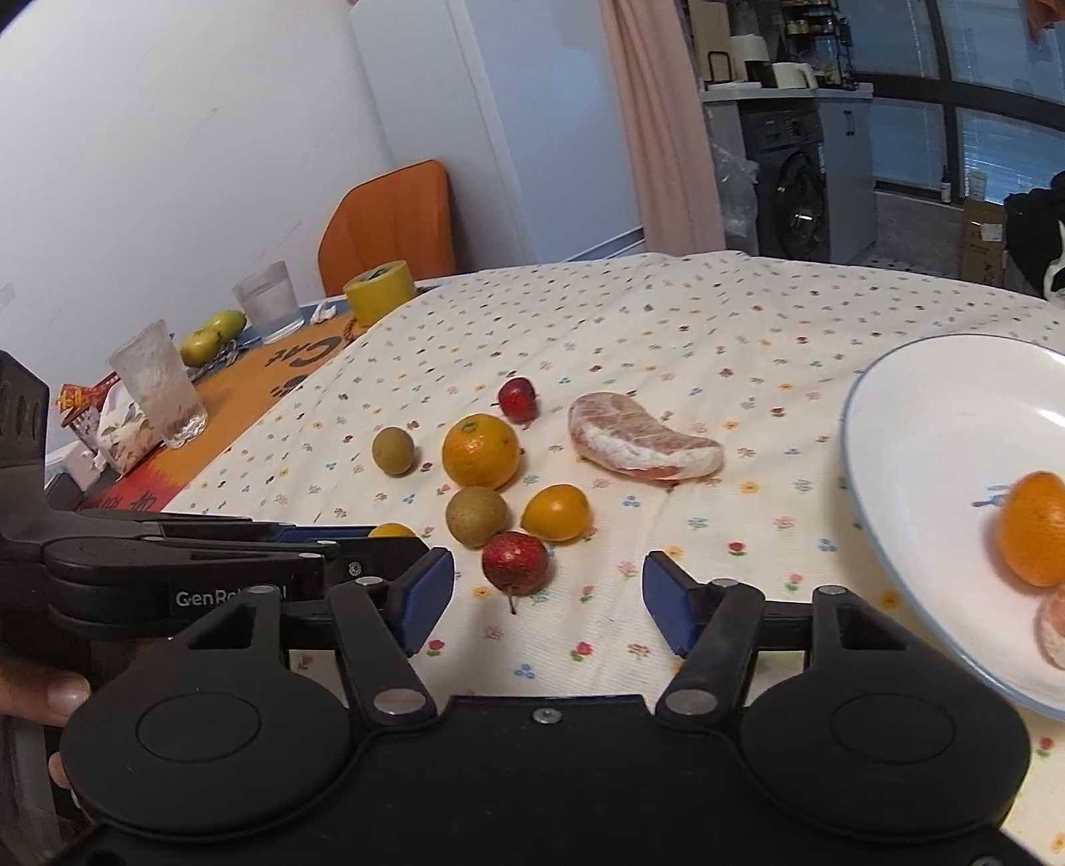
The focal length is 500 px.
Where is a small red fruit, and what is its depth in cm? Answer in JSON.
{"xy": [516, 398], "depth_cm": 28.0}
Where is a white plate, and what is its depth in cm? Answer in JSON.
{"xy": [948, 419], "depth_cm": 17.8}
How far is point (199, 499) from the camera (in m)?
0.313
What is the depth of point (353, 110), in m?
1.059
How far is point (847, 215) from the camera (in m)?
1.750
